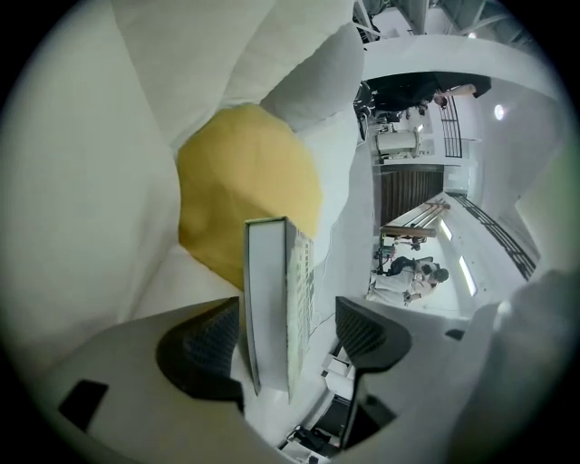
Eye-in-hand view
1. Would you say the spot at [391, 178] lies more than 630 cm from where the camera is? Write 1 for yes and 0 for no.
0
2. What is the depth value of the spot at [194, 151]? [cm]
14.9 cm.
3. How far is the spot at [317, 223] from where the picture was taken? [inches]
17.4 in.
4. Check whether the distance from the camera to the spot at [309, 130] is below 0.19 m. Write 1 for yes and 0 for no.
0
